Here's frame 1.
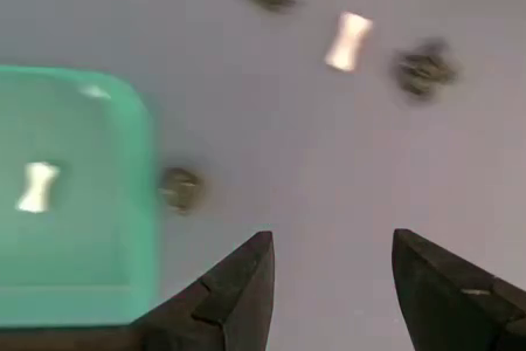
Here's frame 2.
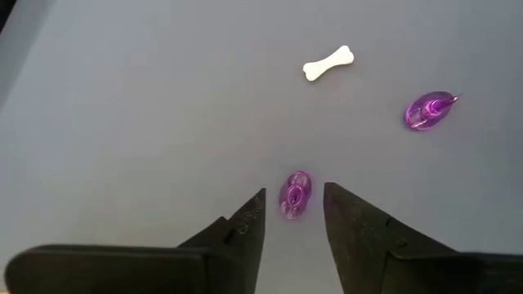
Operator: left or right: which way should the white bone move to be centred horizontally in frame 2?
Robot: left
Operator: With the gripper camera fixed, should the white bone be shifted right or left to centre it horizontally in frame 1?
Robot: right
